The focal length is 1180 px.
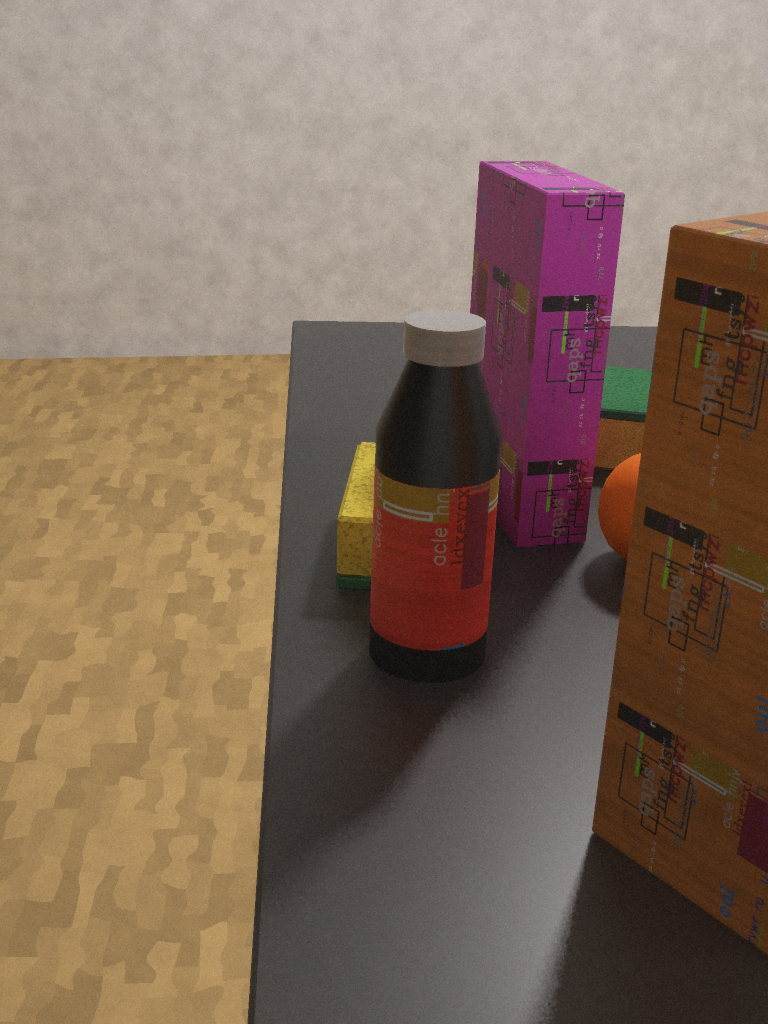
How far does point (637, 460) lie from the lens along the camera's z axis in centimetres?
55.1

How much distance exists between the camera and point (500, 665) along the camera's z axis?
481mm

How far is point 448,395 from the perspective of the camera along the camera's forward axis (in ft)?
1.398

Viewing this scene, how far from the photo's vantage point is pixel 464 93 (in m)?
3.067

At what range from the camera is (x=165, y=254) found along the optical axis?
3.108 metres

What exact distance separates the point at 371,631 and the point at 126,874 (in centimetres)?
100.6

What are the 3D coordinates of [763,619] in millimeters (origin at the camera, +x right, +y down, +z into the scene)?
(101, 29, 313)

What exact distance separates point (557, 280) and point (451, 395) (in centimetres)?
13.1

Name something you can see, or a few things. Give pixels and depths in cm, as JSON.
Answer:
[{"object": "box", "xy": [545, 336], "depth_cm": 53.8}]

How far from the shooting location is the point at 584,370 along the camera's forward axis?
0.550 metres

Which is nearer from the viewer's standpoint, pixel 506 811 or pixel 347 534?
pixel 506 811

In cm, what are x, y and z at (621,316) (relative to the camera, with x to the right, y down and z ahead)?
(68.5, -56.4, 339.7)

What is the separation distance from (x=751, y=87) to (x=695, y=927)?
3.238 metres

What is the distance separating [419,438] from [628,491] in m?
0.151

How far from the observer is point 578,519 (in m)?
0.583

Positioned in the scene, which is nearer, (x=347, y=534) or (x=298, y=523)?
(x=347, y=534)

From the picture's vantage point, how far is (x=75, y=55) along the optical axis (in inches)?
113.22

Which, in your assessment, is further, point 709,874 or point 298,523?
point 298,523
